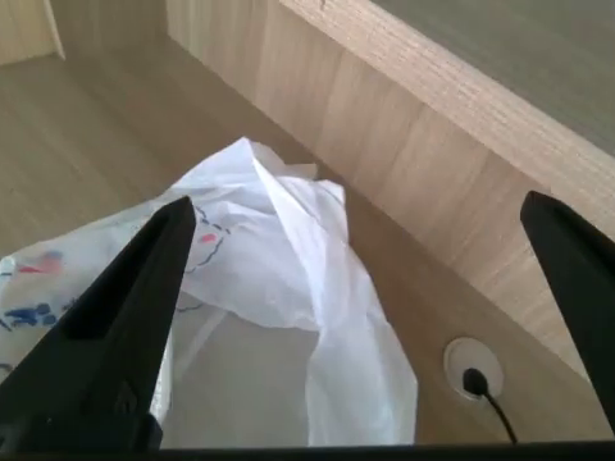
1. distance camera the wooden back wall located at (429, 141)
Depth: 38.9 centimetres.
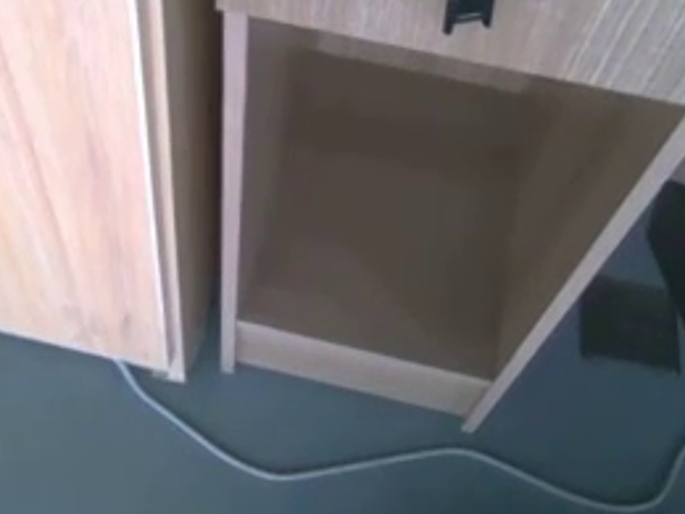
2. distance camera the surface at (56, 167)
Depth: 60.5 centimetres.
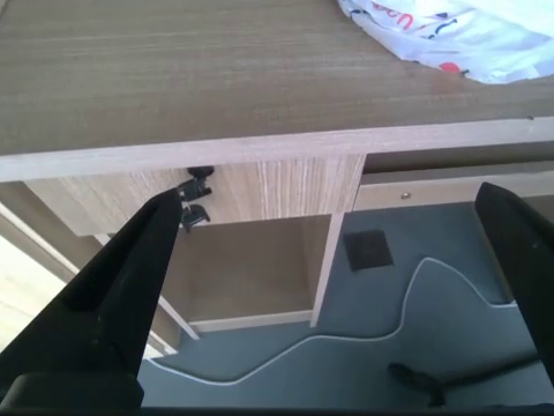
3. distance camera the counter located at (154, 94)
Depth: 29.1 centimetres.
